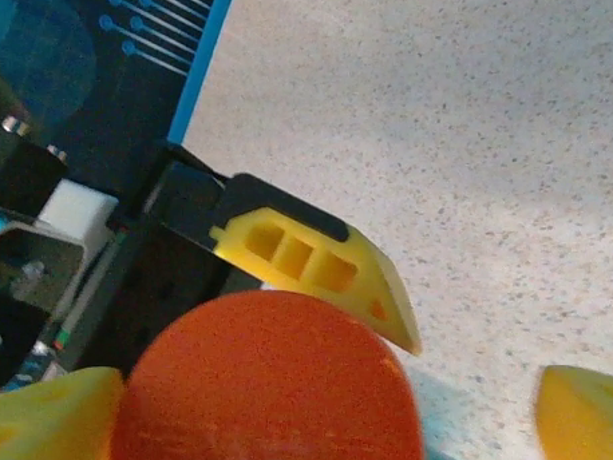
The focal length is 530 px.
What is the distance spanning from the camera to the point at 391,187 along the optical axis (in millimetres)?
421

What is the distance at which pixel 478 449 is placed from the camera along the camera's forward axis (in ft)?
1.04

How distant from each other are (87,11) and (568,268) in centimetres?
67.4

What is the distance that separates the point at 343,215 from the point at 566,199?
0.627 feet

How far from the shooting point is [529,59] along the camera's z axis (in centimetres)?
35.1

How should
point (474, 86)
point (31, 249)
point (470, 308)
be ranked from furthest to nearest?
point (474, 86) → point (470, 308) → point (31, 249)

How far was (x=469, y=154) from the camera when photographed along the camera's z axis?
372 millimetres

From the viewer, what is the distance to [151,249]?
0.17 meters

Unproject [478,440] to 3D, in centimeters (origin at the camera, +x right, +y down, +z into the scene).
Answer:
(10.4, 12.7, 31.9)

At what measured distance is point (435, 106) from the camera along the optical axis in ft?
1.33

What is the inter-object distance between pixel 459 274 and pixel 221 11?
23.72 inches

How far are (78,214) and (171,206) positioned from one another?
1.20 inches

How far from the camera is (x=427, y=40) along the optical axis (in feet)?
1.40

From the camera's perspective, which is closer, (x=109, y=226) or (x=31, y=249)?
(x=31, y=249)

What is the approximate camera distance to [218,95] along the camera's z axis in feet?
2.25

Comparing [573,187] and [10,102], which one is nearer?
[10,102]

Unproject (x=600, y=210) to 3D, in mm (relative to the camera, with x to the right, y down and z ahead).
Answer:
(169, -11, 295)

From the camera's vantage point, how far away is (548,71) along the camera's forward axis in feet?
1.11

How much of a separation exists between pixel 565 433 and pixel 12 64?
2.440 ft

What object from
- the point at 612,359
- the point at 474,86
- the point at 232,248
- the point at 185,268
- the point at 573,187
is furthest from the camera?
the point at 474,86

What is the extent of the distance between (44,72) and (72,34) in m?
0.06

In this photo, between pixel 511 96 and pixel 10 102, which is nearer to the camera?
pixel 10 102

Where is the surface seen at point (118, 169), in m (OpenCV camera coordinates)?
(-0.273, -0.089, 0.764)
